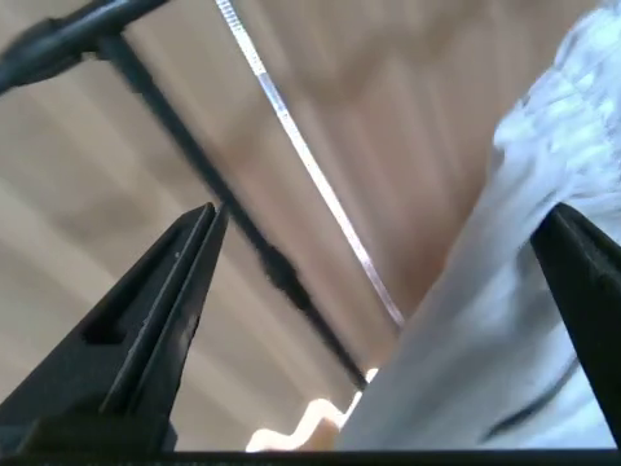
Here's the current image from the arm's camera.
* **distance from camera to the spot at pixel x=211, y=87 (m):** 0.54
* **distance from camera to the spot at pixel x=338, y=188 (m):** 0.68
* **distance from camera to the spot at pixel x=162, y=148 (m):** 0.58
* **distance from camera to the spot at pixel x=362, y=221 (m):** 0.73
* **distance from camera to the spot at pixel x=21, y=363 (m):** 0.72
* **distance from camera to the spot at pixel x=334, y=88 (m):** 0.59
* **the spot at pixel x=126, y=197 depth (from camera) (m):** 0.58
